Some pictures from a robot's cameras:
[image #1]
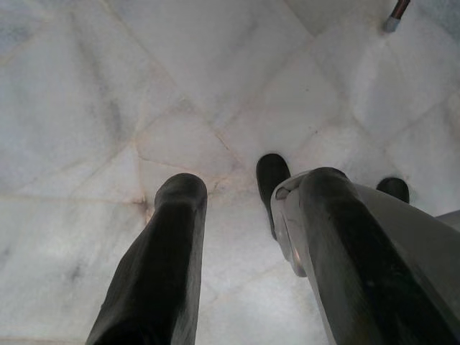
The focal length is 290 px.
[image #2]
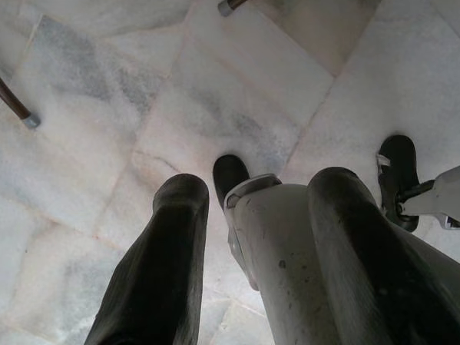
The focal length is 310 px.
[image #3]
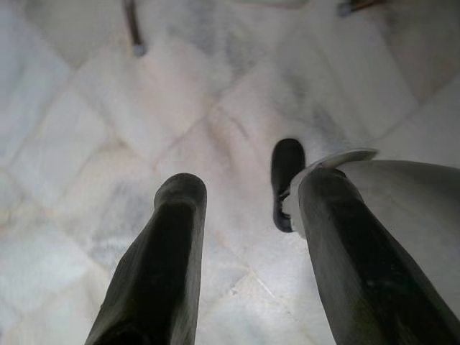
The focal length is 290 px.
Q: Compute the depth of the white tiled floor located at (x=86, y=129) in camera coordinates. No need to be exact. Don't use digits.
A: six hundred twenty millimetres
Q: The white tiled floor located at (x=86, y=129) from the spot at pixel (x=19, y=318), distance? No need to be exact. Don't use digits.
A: four hundred fifty-eight millimetres
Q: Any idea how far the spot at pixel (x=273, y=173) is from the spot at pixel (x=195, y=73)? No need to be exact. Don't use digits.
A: two hundred fifty-six millimetres
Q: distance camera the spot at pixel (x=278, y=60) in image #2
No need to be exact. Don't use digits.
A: five hundred seventy-three millimetres
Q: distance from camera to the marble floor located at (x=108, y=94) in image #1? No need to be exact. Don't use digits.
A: five hundred ninety-two millimetres
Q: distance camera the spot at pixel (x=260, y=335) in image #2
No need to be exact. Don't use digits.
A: six hundred twenty-five millimetres
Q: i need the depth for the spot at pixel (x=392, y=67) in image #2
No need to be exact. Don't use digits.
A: five hundred seventy-five millimetres
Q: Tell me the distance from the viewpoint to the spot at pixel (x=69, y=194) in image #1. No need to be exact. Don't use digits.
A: six hundred six millimetres
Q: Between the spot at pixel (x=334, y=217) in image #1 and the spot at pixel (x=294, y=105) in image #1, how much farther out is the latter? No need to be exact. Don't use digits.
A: five hundred fourteen millimetres
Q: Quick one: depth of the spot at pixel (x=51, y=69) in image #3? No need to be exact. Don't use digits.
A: six hundred eighteen millimetres
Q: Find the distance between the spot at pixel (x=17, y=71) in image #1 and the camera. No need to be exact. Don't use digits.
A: five hundred ninety-three millimetres
